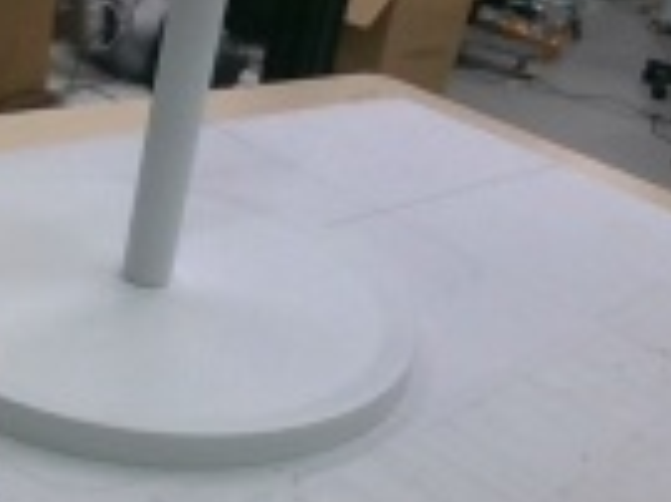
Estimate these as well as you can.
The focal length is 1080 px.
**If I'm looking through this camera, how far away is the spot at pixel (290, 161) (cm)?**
approximately 59.9 cm

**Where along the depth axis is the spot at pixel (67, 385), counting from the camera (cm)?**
approximately 33.1 cm

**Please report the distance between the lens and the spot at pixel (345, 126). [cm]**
approximately 67.9 cm

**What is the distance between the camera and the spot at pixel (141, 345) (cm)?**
approximately 36.3 cm

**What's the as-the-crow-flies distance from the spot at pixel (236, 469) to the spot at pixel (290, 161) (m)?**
approximately 0.294 m

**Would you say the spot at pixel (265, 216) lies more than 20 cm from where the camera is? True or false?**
true

